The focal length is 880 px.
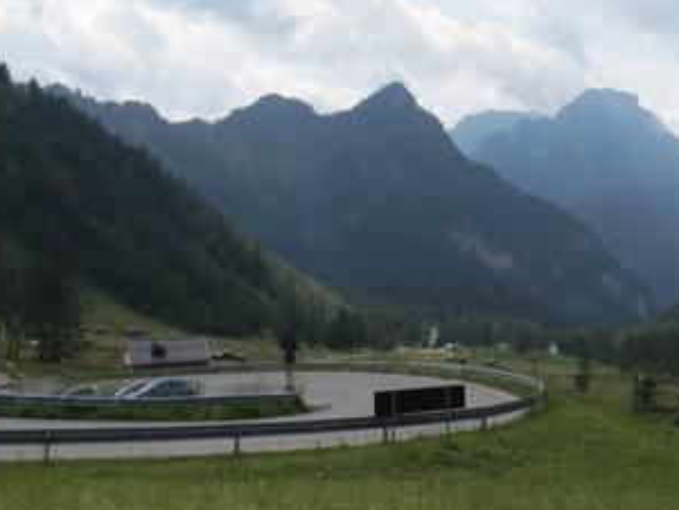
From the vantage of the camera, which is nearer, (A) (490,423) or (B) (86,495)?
(B) (86,495)

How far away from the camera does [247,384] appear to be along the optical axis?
57277 millimetres

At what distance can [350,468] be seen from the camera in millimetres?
28725

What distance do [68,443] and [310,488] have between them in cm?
1001

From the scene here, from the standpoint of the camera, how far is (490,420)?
130ft

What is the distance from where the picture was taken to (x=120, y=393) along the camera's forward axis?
4735 cm

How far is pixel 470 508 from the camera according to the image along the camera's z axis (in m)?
22.3

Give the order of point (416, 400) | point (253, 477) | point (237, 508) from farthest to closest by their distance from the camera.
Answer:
point (416, 400)
point (253, 477)
point (237, 508)

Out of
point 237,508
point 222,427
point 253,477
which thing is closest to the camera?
point 237,508

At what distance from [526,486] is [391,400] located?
873cm

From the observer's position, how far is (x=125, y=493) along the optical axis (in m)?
23.1

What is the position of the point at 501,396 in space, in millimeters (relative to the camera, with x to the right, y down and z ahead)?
(9653, 8306, 51732)

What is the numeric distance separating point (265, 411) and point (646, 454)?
58.1 ft

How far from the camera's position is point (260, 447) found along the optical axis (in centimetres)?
3190

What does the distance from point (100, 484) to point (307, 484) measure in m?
5.44

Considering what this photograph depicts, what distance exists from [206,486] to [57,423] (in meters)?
15.3

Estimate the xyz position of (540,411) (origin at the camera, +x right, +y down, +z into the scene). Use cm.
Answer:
(974, 758, 4216)

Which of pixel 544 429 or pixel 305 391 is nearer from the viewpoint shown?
pixel 544 429

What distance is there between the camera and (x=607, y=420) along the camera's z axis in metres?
41.7

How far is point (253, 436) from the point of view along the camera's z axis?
106ft

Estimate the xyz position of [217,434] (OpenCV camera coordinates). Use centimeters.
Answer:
(-403, 613, 3190)

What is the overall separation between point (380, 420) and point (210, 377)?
29453 millimetres

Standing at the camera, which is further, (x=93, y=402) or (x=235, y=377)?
(x=235, y=377)
